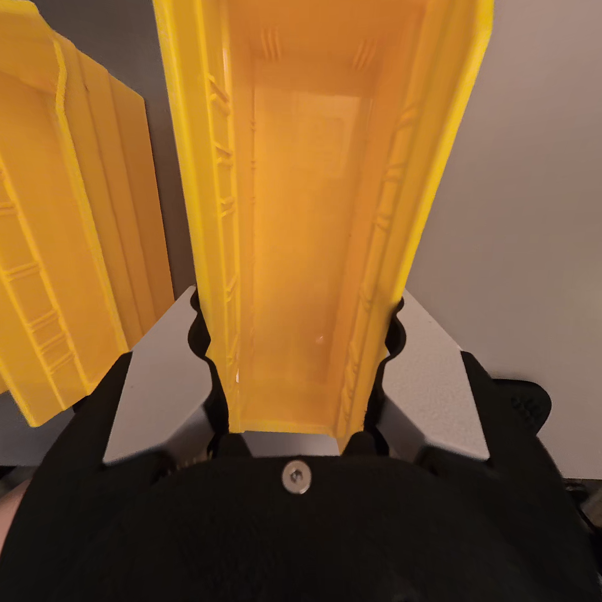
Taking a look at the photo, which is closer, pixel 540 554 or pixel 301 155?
pixel 540 554

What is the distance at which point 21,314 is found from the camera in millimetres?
204

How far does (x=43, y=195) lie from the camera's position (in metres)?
0.208

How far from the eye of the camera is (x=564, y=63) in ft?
0.629

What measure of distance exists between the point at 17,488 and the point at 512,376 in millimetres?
590

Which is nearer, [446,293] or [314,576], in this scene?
[314,576]

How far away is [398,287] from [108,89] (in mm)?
210

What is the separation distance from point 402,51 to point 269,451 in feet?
1.514

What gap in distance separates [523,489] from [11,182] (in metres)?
0.315

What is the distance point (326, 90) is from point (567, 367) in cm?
42.2

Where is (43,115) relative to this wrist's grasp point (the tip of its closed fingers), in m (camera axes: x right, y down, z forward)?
(-0.204, -0.135, 0.048)

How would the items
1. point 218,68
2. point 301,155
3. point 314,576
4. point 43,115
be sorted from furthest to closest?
point 43,115, point 301,155, point 218,68, point 314,576

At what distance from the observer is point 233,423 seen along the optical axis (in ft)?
0.630

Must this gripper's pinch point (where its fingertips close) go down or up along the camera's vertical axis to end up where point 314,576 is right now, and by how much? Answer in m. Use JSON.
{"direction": "down", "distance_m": 0.056}

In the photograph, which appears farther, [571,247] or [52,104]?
[571,247]

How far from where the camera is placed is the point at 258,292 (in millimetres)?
224

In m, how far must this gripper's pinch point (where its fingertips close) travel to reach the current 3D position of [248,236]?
0.057

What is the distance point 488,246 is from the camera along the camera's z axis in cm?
25.4

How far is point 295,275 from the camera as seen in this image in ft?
0.714

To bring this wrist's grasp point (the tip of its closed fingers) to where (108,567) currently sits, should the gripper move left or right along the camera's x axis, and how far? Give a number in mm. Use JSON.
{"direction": "left", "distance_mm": 29}

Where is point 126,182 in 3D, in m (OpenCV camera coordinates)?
(-0.124, -0.084, 0.180)

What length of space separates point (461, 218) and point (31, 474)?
4.120 ft

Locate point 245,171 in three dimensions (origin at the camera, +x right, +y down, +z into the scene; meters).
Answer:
(-0.036, -0.082, 0.161)

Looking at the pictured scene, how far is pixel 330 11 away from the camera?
0.401ft

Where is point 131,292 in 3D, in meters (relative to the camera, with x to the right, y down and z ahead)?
(-0.129, -0.007, 0.192)

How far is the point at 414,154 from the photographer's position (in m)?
0.106

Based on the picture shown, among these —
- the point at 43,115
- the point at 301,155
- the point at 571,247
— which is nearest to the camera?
the point at 301,155
